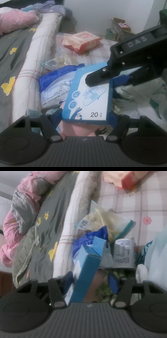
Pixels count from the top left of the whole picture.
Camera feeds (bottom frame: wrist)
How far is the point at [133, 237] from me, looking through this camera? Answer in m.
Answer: Estimated at 0.223 metres.
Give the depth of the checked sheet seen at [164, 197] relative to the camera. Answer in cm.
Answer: 16.9 centimetres.
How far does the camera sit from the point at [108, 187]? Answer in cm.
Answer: I'd estimate 30.4 centimetres.
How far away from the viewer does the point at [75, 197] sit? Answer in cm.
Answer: Its depth is about 32.5 centimetres.
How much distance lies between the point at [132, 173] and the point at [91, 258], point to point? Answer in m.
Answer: 0.271 metres
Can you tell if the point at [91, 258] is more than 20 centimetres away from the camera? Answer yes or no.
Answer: No.
